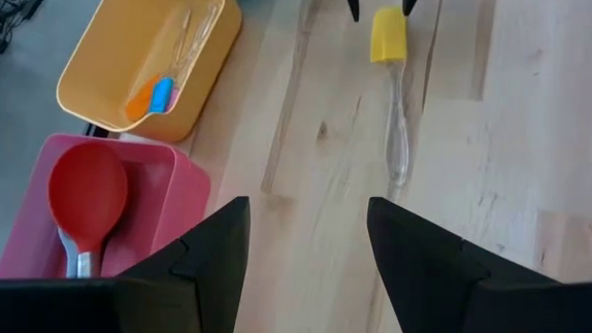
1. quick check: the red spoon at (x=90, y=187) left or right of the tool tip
left
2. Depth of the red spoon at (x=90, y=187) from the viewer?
0.327 meters
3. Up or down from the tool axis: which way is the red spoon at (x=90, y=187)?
down
